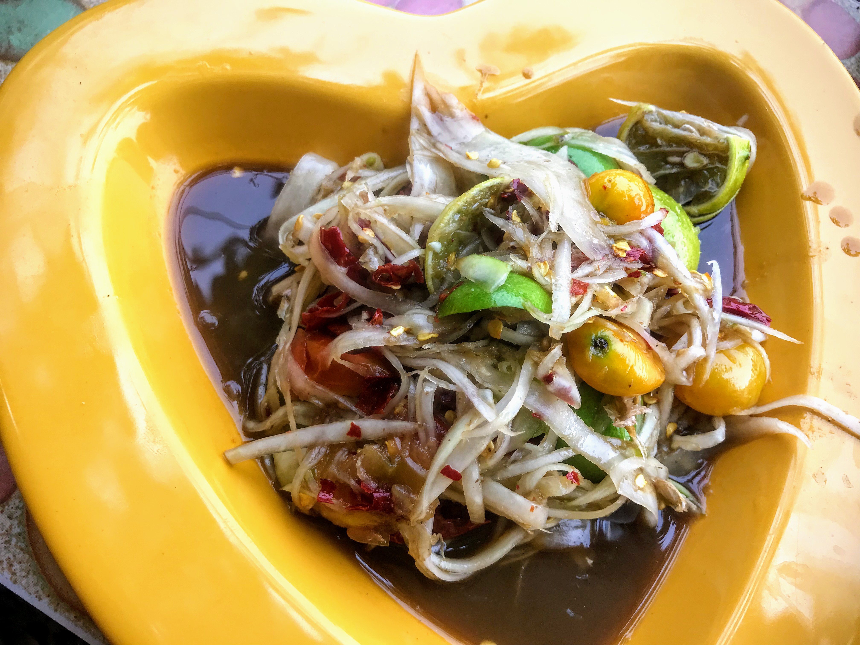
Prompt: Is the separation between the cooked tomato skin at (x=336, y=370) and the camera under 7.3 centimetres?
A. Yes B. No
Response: B

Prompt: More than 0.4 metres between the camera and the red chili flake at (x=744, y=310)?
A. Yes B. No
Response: B

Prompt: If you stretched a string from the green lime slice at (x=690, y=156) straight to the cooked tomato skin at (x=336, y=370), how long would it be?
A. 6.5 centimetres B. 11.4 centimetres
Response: B

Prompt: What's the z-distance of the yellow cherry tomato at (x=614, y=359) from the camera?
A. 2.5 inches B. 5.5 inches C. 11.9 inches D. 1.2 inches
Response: B

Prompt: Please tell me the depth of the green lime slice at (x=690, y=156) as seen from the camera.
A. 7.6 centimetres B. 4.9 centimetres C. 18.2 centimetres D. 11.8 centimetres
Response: C

